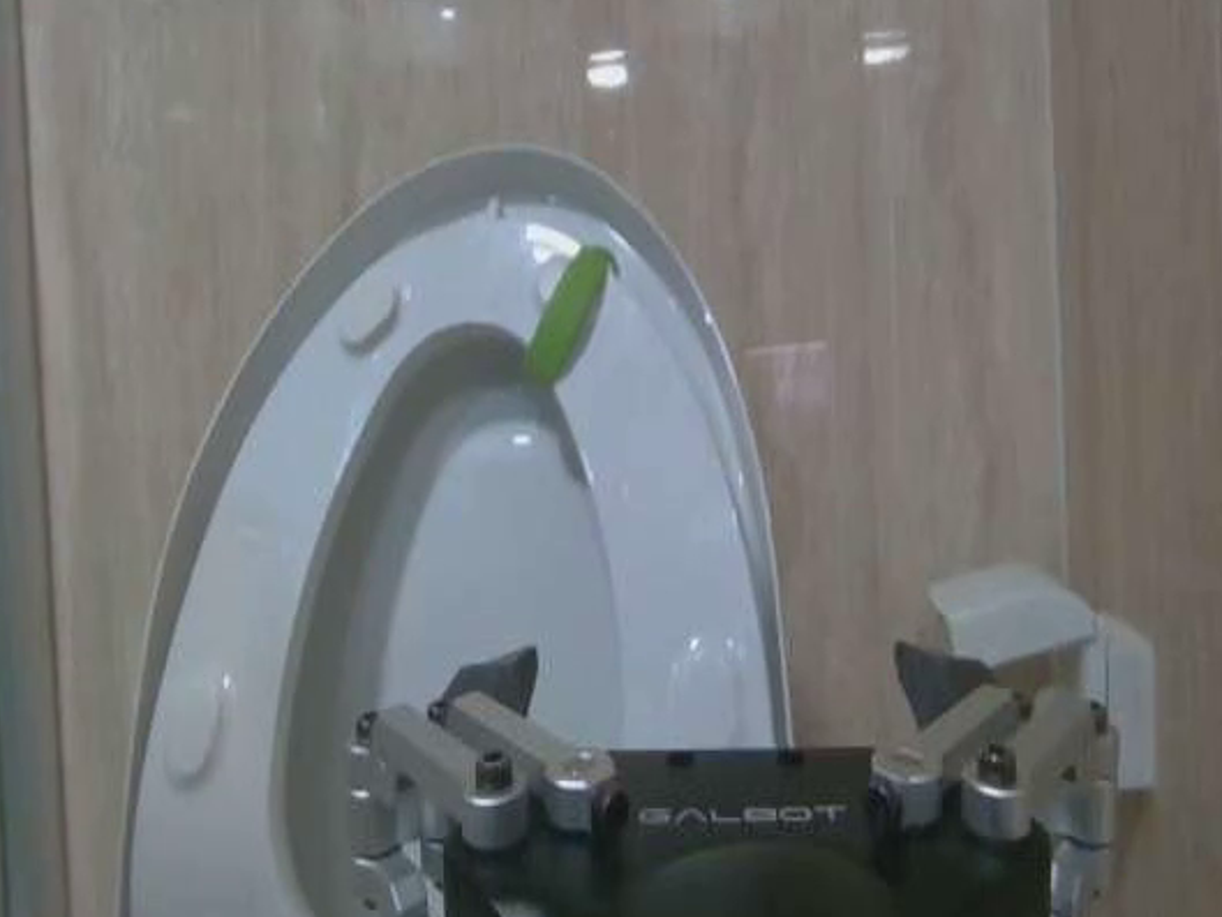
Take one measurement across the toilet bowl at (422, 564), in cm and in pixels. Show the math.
Physical size ≈ 36.6 cm
Endpoints: (163, 568), (772, 560)
Size in pixels = √((772 - 163)² + (568 - 560)²) = 609 px
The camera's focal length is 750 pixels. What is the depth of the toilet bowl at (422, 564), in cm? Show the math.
Depth = focal length · physical size / size in pixels = 750 · 36.6 / 609 = 45.1 cm
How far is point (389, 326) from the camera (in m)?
0.470
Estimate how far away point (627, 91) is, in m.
0.742
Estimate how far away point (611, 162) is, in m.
0.746
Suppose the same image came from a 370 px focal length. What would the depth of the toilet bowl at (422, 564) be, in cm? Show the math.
Depth = focal length · physical size / size in pixels = 370 · 36.6 / 609 = 22.2 cm
